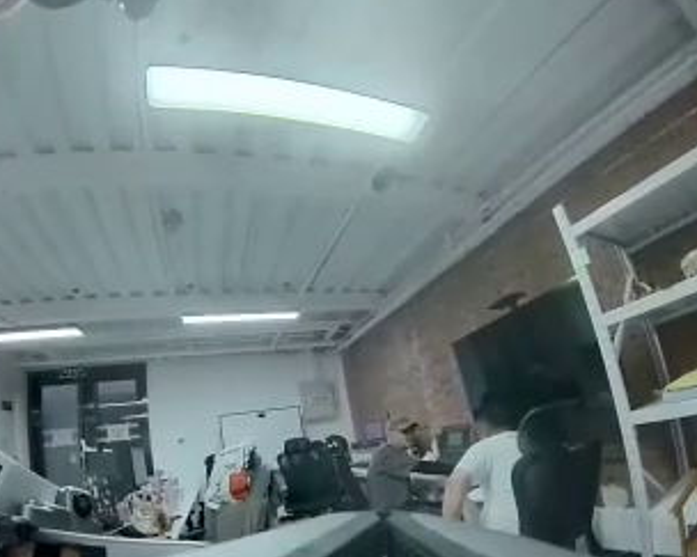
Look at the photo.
Ranking the surface at column 592, row 129 and the surface at column 471, row 152 by depth, the farther comes out as the surface at column 471, row 152.
From the surface at column 567, row 255 to the surface at column 503, row 491 it is 1.54 meters.
The estimated distance from the surface at column 675, row 271 to the surface at column 537, row 92 is 1.28 meters.
